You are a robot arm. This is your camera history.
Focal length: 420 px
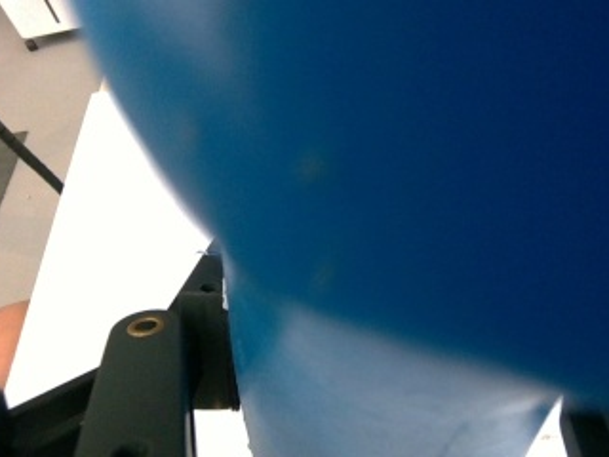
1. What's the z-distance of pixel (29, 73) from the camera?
Its depth is about 872 mm.
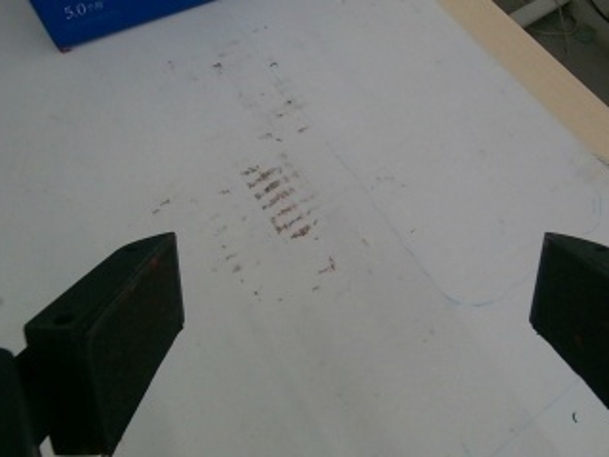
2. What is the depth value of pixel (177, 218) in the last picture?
Around 310 mm.
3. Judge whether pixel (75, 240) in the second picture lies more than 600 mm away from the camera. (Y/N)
N
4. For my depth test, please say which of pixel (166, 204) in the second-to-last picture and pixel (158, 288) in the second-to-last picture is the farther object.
Farther: pixel (166, 204) in the second-to-last picture
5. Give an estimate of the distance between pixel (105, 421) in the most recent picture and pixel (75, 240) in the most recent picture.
About 267 mm, straight-line.
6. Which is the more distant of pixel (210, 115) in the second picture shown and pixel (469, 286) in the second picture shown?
Pixel (210, 115) in the second picture shown lies farther out.
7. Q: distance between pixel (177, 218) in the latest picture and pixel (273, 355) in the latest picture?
Estimated: 123 mm.
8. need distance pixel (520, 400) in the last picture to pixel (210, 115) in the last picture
Roughly 317 mm in a straight line.
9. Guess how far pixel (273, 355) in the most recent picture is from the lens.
Maybe 271 mm.
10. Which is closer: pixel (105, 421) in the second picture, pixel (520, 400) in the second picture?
Pixel (105, 421) in the second picture, by the look of it.
